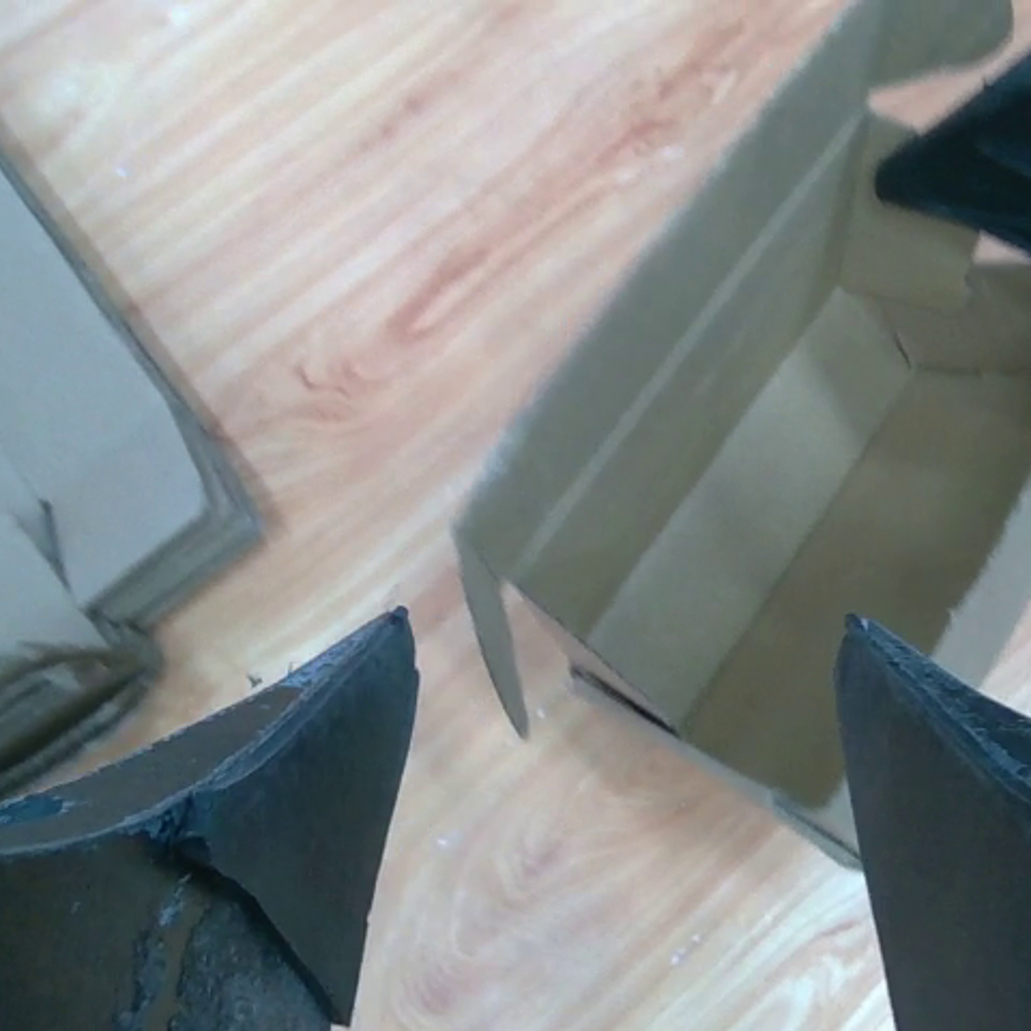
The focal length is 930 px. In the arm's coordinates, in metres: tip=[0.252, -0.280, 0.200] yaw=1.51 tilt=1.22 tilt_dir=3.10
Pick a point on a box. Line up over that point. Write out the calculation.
Box: pixel (810, 441)
Going straight down, the gripper lands at: (644, 743)
Offset right in the image: about 0.061 m
Offset up in the image: about 0.108 m
Image right, in the arm's axes = (cos(yaw), sin(yaw)) = (cos(1.51), sin(1.51)) = (0.061, 0.998)
Image up, in the arm's axes = (-sin(yaw), cos(yaw)) = (-0.998, 0.061)
Move = offset right * image right + offset up * image up = 0.061 * (0.061, 0.998) + 0.108 * (-0.998, 0.061) = (-0.104, 0.067) m
Target = tip + move = (0.252, -0.280) + (-0.104, 0.067) = (0.148, -0.213) m
Length of the move = sqrt((-0.104)^2 + 0.067^2) = 0.124 m
Lined up before moving (within 0.02 m)? 0.124 >= 0.02, so no
